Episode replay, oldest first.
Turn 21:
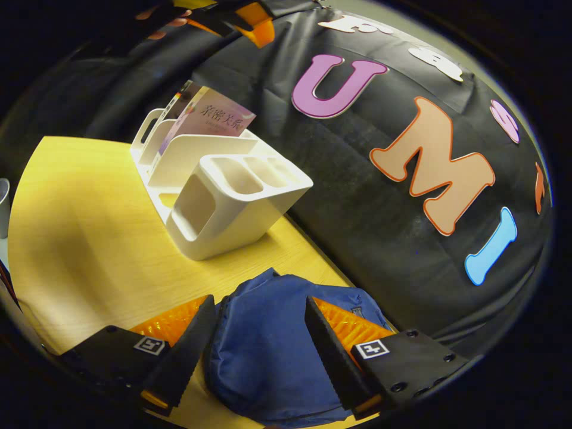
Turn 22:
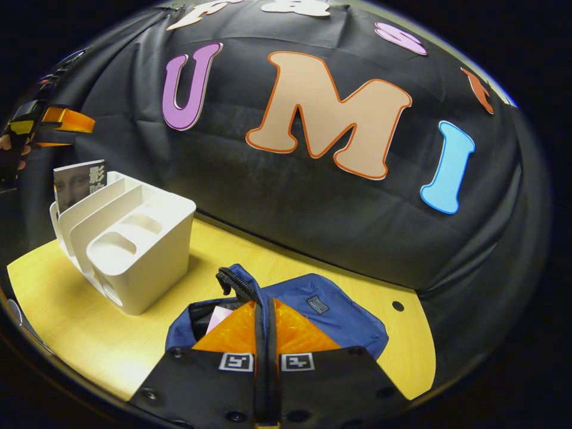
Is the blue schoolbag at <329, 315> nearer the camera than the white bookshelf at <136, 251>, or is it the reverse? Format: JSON {"result": "white bookshelf"}
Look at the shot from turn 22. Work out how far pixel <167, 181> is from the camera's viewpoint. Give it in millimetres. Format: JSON {"result_mm": 547}
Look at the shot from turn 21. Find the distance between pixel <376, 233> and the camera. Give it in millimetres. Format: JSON {"result_mm": 547}
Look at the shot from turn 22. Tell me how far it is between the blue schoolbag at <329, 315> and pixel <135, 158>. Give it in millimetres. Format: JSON {"result_mm": 786}
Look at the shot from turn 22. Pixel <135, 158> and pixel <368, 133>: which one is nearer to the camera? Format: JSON {"result": "pixel <368, 133>"}
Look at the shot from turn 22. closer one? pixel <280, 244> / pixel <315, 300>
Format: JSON {"result": "pixel <315, 300>"}
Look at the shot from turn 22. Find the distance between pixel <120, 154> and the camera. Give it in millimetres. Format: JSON {"result_mm": 476}
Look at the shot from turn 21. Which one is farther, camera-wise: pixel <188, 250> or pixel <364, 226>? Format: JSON {"result": "pixel <364, 226>"}
